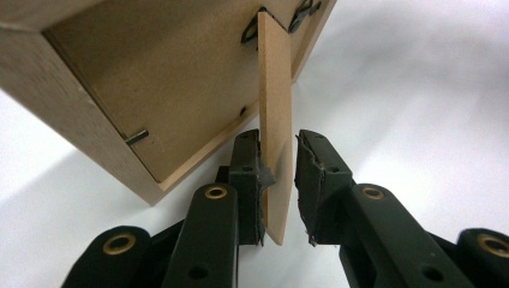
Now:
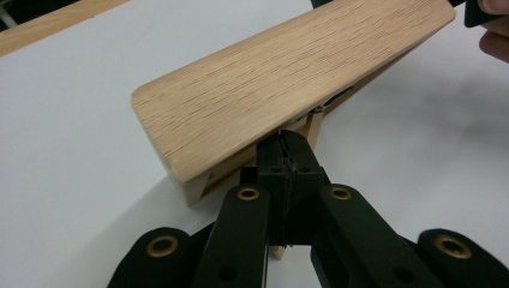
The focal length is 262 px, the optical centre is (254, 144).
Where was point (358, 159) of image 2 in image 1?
[353, 124]
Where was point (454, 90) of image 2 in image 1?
[455, 44]
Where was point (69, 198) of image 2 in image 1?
out of view
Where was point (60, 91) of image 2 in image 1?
out of view
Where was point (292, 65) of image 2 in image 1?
out of view
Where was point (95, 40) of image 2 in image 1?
out of view
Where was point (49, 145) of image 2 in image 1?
out of view
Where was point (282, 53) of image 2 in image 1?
out of view
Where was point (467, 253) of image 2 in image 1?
on the gripper
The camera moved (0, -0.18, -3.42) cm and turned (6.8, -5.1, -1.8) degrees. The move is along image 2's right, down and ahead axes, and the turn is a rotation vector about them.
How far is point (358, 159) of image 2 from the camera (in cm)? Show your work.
Match in image 1: (353, 124)
Lens distortion: small
Without the rotation = (353, 124) rotated by (-6.8, 5.1, 1.8) degrees = (381, 159)
Parallax in x = 381 - 358 = 23 px
Pixels from centre = 381 - 254 = 127 px
Depth = (focal length * move right - pixels from centre * move ahead) / parallax = (262 * 0 - 127 * (-3.42)) / 23 = (0 - (-434.34)) / 23 = 434.34 / 23 = 18.9 cm
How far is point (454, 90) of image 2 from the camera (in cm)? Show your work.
Match in image 1: (455, 44)
Lens distortion: small
Without the rotation = (455, 44) rotated by (-6.8, 5.1, 1.8) degrees = (489, 79)
Parallax in x = 489 - 454 = 35 px
Pixels from centre = 489 - 254 = 235 px
Depth = (focal length * move right - pixels from centre * move ahead) / parallax = (262 * 0 - 235 * (-3.42)) / 35 = (0 - (-803.7)) / 35 = 803.7 / 35 = 23.0 cm
